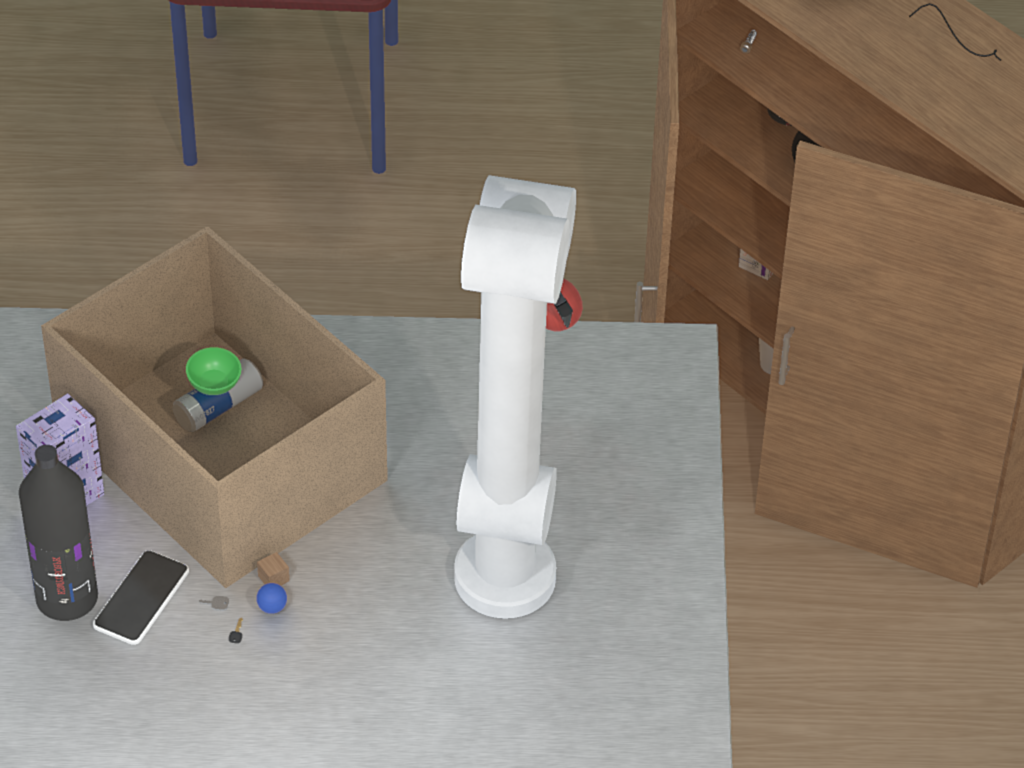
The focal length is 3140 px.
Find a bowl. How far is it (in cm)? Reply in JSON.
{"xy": [213, 370], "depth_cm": 461.6}
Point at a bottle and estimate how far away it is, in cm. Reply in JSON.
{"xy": [58, 538], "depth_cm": 424.7}
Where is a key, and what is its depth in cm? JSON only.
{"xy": [217, 603], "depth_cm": 440.4}
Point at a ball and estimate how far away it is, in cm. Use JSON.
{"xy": [271, 598], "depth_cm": 436.7}
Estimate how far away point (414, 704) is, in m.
4.30
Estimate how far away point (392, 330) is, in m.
4.76
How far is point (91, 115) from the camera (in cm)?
640.3
